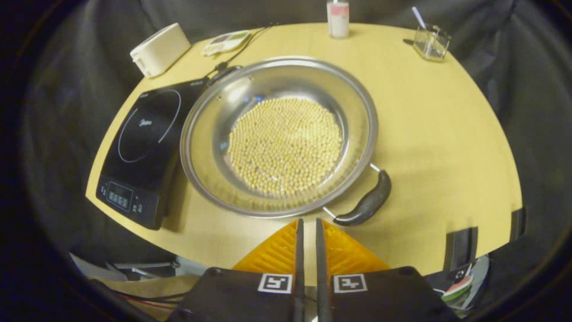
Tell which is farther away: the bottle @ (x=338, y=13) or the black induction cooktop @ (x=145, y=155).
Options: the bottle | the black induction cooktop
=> the bottle
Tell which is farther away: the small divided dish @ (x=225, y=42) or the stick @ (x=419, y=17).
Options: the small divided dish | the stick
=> the small divided dish
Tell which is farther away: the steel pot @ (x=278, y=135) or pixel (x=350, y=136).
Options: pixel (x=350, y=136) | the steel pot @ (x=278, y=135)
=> the steel pot @ (x=278, y=135)
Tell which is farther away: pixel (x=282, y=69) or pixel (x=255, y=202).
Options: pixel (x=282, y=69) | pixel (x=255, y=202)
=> pixel (x=282, y=69)
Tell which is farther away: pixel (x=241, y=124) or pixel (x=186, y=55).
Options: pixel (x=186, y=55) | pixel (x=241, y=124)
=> pixel (x=186, y=55)
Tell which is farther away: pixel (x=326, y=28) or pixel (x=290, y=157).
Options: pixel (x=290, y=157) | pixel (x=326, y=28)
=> pixel (x=326, y=28)
